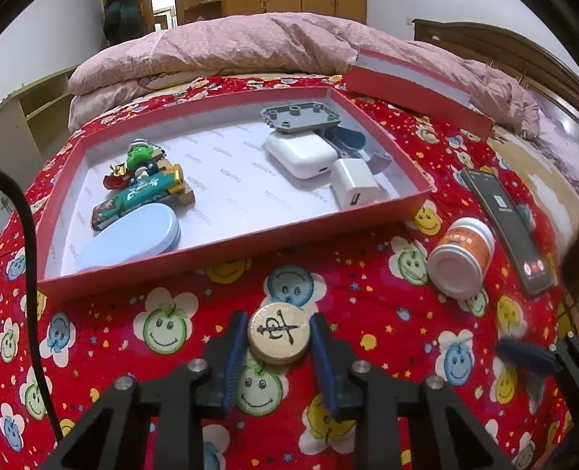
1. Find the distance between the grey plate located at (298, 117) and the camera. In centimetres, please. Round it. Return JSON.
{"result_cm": 20}
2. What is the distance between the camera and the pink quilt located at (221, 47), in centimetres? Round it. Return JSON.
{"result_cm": 52}
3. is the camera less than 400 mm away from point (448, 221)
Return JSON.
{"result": true}
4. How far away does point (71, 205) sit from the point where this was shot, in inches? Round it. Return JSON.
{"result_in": 6}
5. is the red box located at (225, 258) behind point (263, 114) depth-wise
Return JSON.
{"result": false}
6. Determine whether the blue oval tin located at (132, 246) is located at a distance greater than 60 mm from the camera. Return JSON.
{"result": true}
